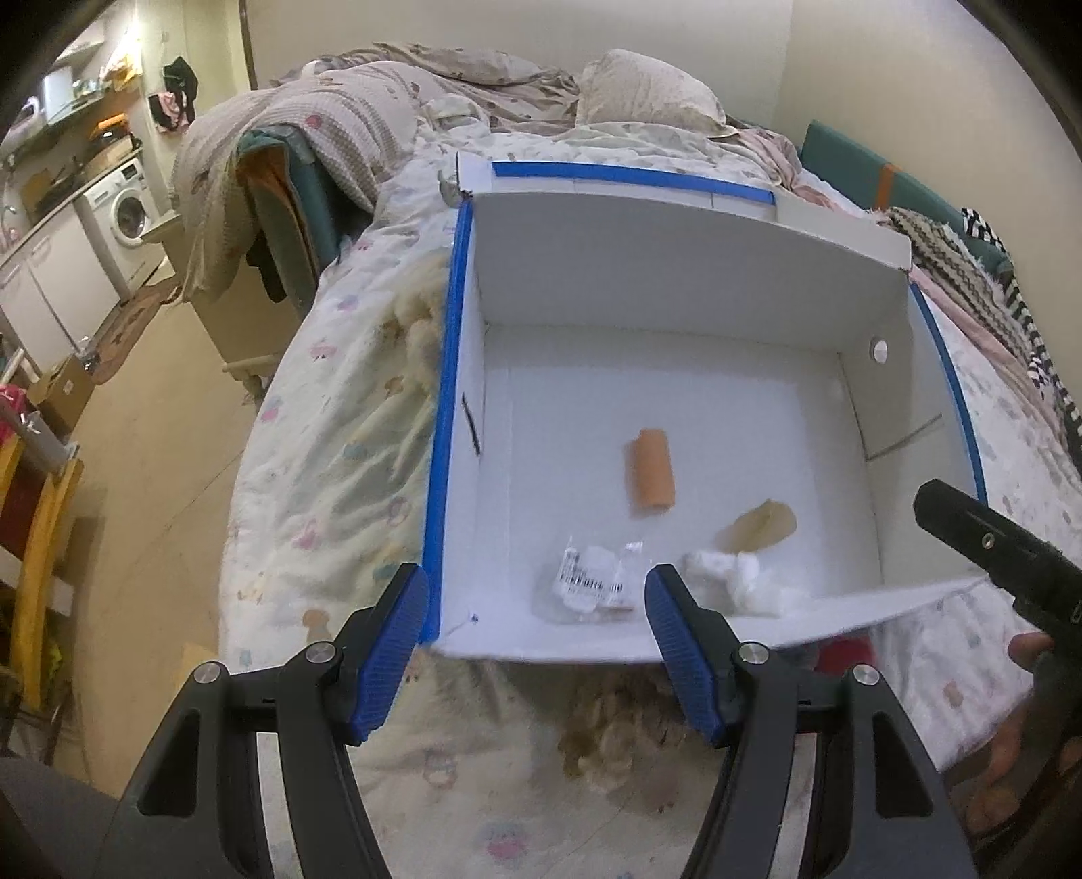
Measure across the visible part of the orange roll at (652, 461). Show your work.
Physical size ≈ 5.2 cm
Opposite edges: (651, 429), (655, 508)
Size in the image = √((655 - 651)² + (508 - 429)²) = 79 px
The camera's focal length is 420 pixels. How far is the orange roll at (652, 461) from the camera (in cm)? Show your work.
Distance = focal length × physical size / size in the image = 420 × 5.2 / 79 = 27.6 cm
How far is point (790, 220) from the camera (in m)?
0.357
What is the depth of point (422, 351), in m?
0.284
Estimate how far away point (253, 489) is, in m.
0.273
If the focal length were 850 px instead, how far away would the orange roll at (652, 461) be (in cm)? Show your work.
Distance = focal length × physical size / size in the image = 850 × 5.2 / 79 = 55.9 cm
